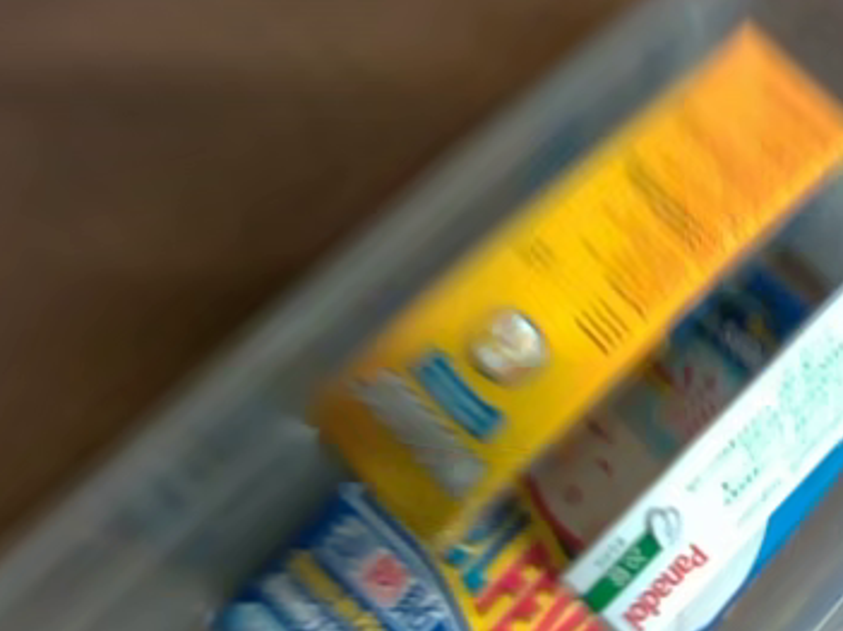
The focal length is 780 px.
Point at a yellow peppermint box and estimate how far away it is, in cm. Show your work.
Position in the image: (507, 351)
Edge pixels: (522, 210), (652, 346)
Size in pixels = √((652 - 522)² + (346 - 210)²) = 188 px
Physical size ≈ 4.2 cm
Depth = focal length × physical size / size in pixels = 780 × 4.2 / 188 = 17.4 cm
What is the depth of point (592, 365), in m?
0.169
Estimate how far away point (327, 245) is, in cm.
26.7
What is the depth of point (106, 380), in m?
0.251
